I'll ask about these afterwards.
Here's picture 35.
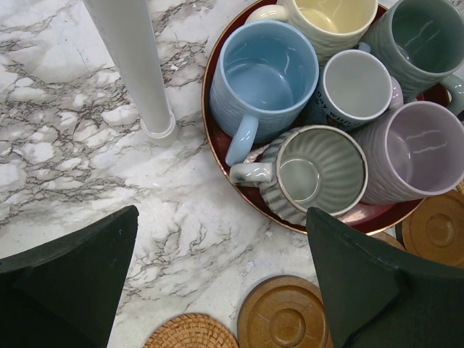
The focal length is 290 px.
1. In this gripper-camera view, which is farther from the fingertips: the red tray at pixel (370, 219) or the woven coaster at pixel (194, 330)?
red tray
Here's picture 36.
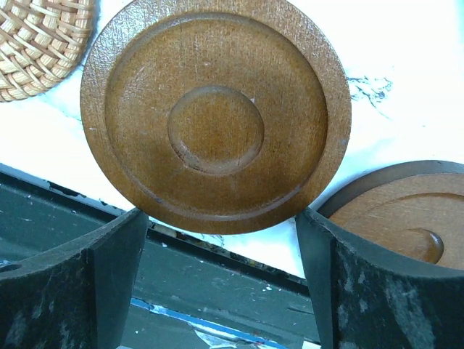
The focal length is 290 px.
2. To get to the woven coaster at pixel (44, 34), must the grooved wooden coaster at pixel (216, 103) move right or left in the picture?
left
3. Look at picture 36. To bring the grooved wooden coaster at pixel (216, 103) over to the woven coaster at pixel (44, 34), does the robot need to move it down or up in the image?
up
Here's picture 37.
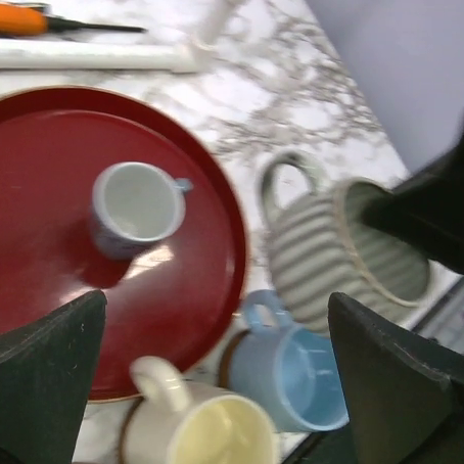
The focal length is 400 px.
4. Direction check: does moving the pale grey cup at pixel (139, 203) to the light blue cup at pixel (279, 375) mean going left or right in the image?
right
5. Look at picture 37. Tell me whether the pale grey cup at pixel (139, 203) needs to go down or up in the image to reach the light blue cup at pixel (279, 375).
down
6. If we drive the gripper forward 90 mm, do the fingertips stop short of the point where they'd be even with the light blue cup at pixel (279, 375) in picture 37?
No.
